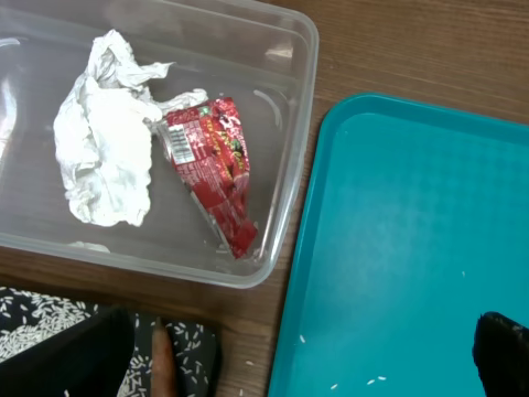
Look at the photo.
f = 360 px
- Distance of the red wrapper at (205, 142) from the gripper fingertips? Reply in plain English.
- 0.238 m in a straight line.
